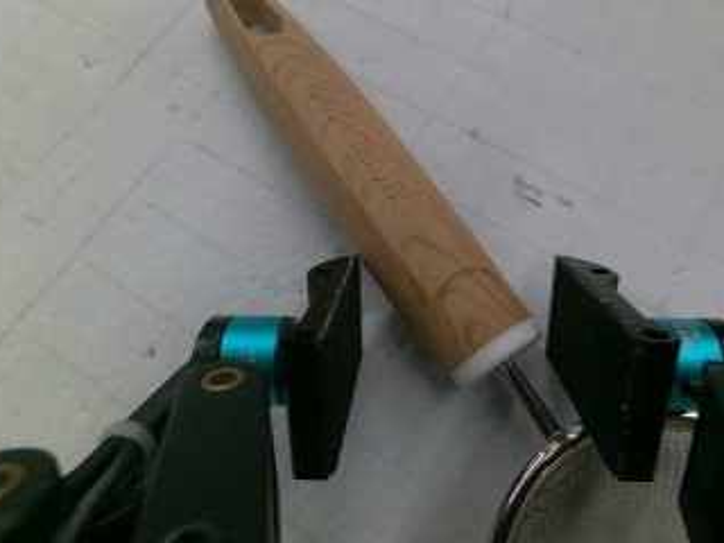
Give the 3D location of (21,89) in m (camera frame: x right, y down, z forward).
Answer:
(-0.092, -0.050, 0.142)

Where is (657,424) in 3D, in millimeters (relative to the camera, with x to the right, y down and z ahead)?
(42, 22, 65)

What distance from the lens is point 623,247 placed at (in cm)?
11.1

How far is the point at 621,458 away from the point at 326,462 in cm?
4.3

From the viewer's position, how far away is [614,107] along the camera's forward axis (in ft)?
0.41

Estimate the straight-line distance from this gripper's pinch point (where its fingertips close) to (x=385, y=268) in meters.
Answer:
0.02

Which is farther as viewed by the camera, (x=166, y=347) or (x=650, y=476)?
(x=166, y=347)

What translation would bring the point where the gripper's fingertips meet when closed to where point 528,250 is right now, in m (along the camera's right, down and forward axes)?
(0.019, -0.013, 0.001)

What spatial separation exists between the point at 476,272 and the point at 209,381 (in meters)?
0.05

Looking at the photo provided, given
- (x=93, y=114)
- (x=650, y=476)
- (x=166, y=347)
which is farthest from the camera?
(x=93, y=114)

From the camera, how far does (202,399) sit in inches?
2.47

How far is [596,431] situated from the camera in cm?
7.5

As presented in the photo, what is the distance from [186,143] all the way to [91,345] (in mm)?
54

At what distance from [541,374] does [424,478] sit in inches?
1.32

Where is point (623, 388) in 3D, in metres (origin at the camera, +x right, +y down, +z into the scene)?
(0.037, 0.017, 0.067)

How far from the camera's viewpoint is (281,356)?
0.242ft

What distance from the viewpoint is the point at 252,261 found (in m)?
0.12

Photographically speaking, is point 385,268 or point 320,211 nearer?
point 385,268

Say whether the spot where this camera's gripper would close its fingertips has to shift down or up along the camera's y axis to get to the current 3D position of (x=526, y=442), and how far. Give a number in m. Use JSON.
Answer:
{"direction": "down", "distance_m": 0.028}

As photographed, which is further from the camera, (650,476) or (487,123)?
(487,123)

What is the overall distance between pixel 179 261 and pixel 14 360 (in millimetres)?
41

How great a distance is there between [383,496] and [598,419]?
0.05 metres

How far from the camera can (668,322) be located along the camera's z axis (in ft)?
0.24

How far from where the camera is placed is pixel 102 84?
14.0 centimetres

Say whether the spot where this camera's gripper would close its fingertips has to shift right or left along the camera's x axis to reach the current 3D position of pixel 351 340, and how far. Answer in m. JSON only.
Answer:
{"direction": "left", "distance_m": 0.022}

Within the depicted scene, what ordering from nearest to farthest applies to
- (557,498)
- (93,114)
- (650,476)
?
(650,476) < (557,498) < (93,114)

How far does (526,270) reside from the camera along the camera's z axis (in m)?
0.11
